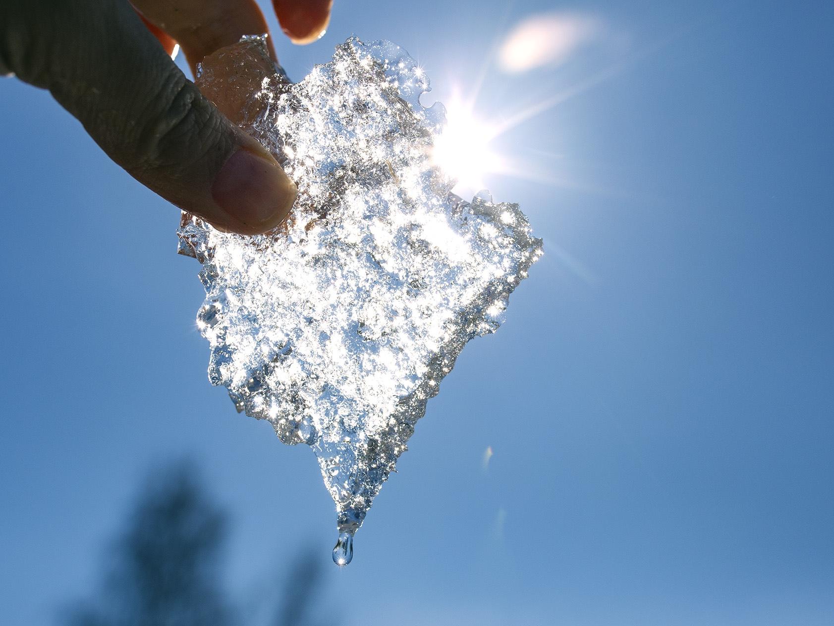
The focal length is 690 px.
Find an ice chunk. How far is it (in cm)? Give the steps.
Location: (349, 265)
Edge pixels: (349, 555), (353, 39)
Size in pixels = √((353 - 349)² + (555 - 39)²) = 516 px
True size ≈ 11.8 cm
Depth = focal length · true size / size in pixels = 690 · 11.8 / 516 = 15.8 cm
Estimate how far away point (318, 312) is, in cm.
15.7
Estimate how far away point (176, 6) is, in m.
0.15
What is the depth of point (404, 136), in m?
0.16
